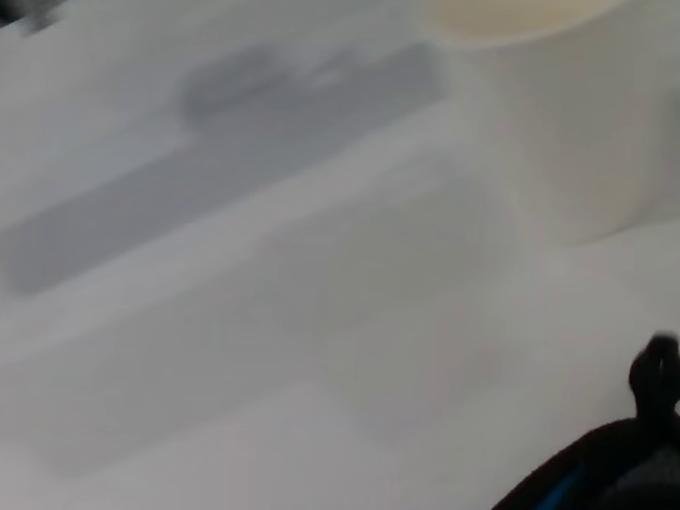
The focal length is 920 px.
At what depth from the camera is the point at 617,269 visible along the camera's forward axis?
283 mm

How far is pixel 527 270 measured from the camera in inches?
11.60

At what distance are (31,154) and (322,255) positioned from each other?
7.81 inches

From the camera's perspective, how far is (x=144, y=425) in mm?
302

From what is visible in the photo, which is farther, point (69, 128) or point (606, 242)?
point (69, 128)

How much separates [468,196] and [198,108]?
165 millimetres

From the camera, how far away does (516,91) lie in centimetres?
24.8

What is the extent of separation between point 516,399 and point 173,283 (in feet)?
0.489

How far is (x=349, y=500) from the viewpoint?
254 mm

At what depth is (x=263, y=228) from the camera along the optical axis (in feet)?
1.171

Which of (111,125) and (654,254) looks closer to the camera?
(654,254)

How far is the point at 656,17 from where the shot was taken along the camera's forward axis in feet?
0.799

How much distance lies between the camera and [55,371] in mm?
336

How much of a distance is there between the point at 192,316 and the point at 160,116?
0.484 feet

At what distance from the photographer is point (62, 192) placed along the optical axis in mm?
426

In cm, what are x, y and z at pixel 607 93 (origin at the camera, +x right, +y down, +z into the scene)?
(7.3, -4.4, 25.2)

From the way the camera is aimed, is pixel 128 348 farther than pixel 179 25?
No

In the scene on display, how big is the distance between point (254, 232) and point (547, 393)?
14.4 cm

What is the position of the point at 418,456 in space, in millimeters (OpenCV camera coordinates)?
(22, 57, 257)

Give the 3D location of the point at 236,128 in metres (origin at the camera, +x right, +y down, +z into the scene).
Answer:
(-0.046, -0.057, 0.418)

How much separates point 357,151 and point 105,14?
9.91 inches
